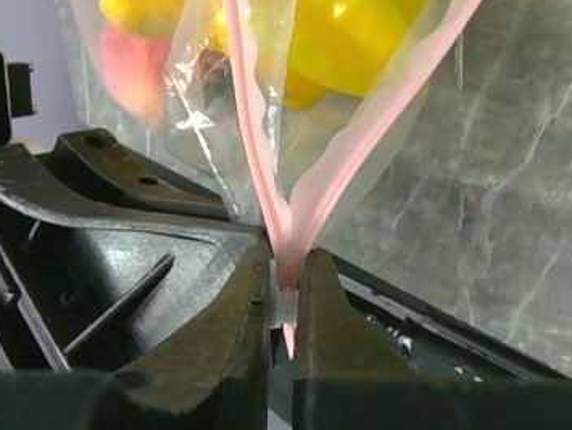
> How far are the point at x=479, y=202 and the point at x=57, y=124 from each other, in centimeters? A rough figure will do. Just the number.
55
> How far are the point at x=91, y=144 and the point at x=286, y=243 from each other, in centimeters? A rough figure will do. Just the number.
13
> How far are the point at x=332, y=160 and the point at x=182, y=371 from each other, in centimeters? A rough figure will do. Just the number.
8
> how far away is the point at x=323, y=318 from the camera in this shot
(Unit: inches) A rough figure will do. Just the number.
4
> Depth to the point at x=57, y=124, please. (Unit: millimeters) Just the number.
690
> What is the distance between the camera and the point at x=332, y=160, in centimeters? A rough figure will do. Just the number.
15
